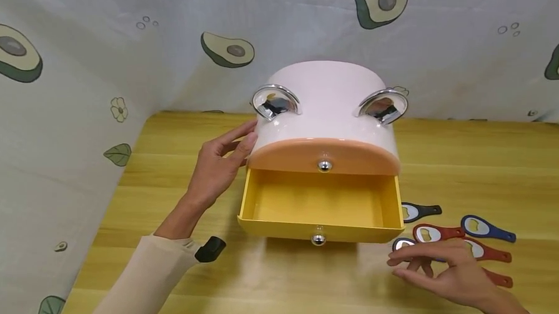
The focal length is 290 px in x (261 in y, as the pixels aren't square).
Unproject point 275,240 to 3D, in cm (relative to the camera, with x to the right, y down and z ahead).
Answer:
(-0.7, 17.5, 54.0)

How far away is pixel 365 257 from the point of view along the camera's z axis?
0.512 metres

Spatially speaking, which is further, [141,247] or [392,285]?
[392,285]

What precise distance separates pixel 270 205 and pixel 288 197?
0.110 feet

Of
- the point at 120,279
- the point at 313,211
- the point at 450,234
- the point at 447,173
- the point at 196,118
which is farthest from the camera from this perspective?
the point at 196,118

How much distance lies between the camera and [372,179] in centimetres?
49.0

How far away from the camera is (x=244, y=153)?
411 millimetres

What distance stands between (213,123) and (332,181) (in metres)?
0.354

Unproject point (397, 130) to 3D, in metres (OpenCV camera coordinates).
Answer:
(0.265, -0.065, 0.646)

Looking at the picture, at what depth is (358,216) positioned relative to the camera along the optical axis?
0.447m

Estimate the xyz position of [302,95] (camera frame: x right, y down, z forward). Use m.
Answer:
(0.033, -0.096, 0.419)

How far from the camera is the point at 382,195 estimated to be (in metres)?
0.467

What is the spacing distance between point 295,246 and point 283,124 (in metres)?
0.268

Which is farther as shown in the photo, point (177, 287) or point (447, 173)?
point (447, 173)

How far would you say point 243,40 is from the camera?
55.2cm

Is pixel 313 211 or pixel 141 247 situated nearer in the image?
pixel 141 247

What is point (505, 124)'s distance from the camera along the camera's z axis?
64.3 centimetres

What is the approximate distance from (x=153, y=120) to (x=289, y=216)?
46.4 centimetres

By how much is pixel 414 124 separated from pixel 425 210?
8.98 inches

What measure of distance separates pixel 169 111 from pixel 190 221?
17.40 inches

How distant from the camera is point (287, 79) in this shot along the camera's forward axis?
0.448 metres

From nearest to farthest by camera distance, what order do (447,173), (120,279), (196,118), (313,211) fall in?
(120,279) < (313,211) < (447,173) < (196,118)

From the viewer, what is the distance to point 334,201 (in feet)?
1.535
